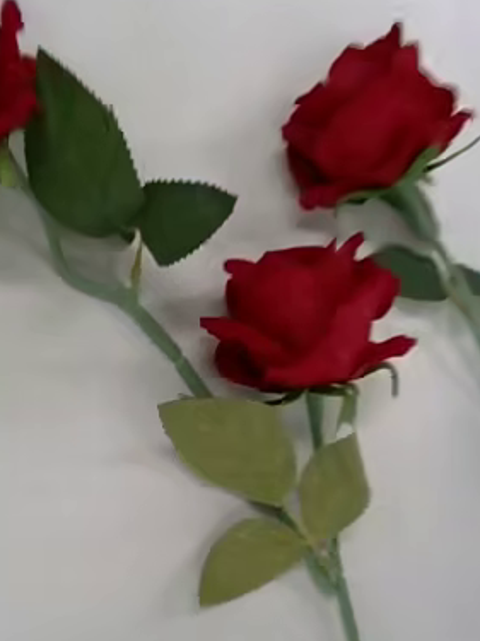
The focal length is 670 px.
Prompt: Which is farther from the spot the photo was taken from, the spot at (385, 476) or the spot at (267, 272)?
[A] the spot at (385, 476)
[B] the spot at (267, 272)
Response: A

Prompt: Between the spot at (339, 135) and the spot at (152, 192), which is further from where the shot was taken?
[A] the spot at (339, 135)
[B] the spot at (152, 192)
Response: A

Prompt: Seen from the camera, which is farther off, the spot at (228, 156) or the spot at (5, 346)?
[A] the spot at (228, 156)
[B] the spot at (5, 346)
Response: A

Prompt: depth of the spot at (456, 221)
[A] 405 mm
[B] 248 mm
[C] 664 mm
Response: A

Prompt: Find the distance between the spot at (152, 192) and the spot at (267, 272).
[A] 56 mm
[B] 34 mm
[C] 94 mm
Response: A

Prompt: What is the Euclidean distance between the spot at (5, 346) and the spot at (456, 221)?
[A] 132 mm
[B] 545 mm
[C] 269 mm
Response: C

